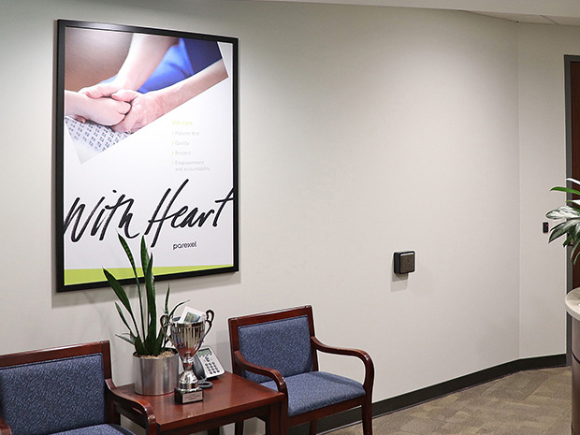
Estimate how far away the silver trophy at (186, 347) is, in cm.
248.6
